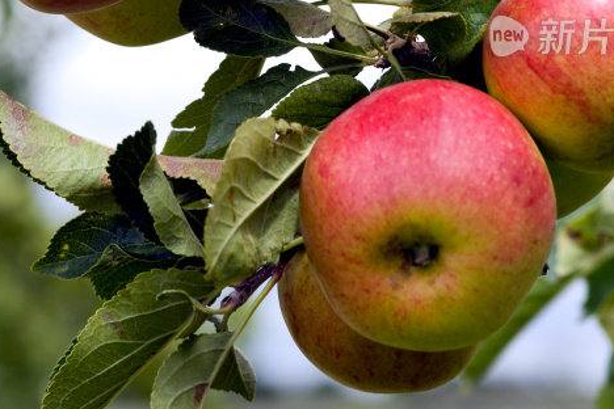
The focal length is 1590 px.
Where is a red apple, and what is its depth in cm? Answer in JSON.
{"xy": [425, 215], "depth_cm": 42.0}
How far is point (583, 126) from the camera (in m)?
0.44
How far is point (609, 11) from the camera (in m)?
0.44
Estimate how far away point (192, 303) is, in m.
0.45
